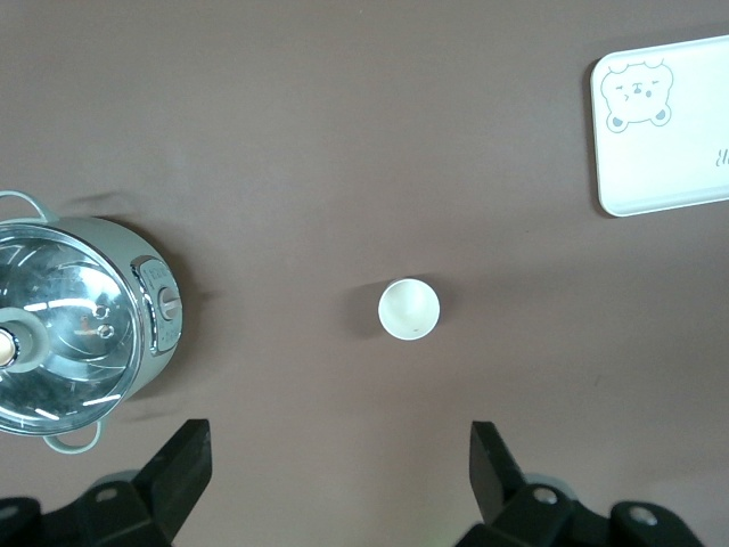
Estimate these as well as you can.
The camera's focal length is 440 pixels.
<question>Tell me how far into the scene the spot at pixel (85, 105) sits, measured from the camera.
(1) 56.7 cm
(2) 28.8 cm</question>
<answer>1</answer>
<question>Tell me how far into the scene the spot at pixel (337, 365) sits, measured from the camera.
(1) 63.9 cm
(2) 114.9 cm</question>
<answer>1</answer>
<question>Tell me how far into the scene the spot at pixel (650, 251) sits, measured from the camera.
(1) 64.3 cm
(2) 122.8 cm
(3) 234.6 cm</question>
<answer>1</answer>
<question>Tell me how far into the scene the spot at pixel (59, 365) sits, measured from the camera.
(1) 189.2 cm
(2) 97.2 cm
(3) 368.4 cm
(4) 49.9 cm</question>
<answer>4</answer>
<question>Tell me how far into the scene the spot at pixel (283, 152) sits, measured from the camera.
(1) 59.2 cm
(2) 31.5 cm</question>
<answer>1</answer>
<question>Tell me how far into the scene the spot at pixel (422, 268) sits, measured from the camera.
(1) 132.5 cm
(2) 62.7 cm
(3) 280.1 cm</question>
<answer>2</answer>
